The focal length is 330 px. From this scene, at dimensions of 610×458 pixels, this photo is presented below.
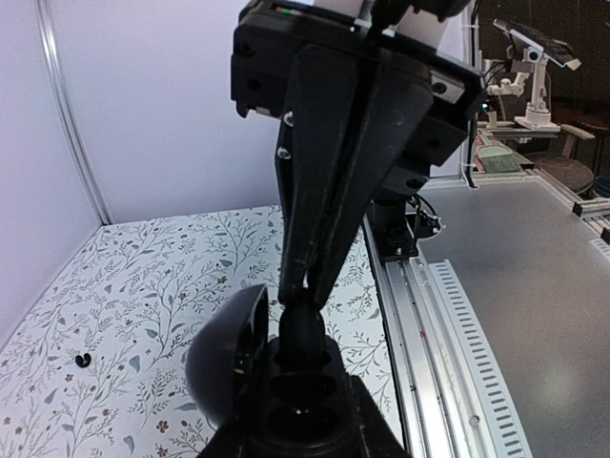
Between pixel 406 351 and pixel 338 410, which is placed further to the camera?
pixel 406 351

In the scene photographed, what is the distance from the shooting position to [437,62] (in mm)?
107

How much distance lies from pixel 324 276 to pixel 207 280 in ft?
1.654

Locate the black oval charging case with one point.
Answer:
[221,355]

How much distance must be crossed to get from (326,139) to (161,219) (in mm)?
792

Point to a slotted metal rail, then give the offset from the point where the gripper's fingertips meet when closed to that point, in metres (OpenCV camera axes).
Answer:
(448,315), offset (0.203, 0.074, 0.317)

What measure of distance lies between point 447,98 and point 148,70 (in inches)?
29.96

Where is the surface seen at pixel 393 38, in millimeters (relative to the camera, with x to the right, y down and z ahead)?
(33, -68, 103)

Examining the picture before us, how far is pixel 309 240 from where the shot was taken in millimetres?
89

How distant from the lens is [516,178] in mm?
734

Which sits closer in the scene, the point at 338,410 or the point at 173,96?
the point at 338,410

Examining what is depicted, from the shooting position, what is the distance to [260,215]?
2.412 ft

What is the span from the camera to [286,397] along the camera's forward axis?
0.074m

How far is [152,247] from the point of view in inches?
26.69

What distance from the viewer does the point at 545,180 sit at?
709 mm

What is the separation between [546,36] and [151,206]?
1.089m

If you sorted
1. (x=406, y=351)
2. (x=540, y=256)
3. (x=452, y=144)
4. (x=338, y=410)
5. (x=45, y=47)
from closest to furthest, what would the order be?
(x=338, y=410) < (x=452, y=144) < (x=406, y=351) < (x=540, y=256) < (x=45, y=47)

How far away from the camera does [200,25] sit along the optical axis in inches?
23.95

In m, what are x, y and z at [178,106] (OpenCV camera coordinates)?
(-0.296, -0.283, 0.707)
